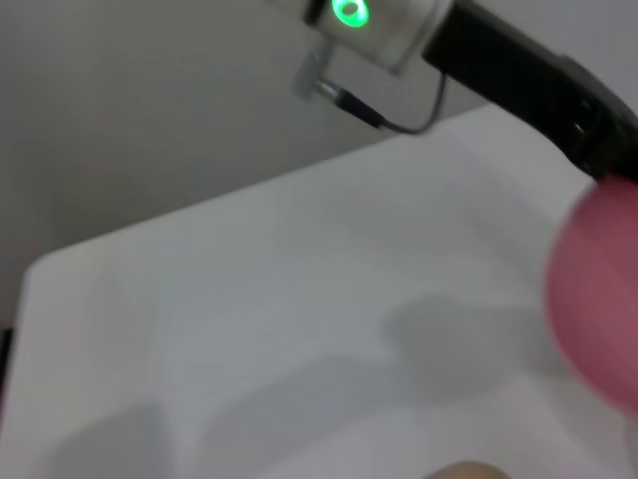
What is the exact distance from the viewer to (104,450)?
1.331 ft

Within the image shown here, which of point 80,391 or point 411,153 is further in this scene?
point 411,153

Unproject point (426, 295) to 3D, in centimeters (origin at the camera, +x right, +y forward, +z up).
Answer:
(7.8, 46.7, -4.3)

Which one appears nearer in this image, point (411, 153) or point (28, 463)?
point (28, 463)

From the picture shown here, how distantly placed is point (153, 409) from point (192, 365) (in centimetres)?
4.3

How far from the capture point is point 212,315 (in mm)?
500

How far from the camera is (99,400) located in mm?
446

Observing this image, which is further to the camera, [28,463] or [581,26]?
[581,26]

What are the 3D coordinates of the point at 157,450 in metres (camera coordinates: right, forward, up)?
(-0.110, 0.397, -0.137)

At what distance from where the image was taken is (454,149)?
0.654 meters

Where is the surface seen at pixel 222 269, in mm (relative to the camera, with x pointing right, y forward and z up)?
(-94, 553, -27)

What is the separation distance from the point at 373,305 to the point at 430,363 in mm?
76

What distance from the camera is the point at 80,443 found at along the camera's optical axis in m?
0.415

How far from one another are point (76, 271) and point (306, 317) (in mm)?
267

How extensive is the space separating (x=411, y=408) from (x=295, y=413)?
2.98 inches

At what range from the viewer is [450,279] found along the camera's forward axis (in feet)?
1.566

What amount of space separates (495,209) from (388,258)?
112mm

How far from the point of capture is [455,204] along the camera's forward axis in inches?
22.27

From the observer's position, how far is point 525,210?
53.4 cm

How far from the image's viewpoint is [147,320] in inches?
20.18

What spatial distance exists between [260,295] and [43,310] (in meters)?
0.209
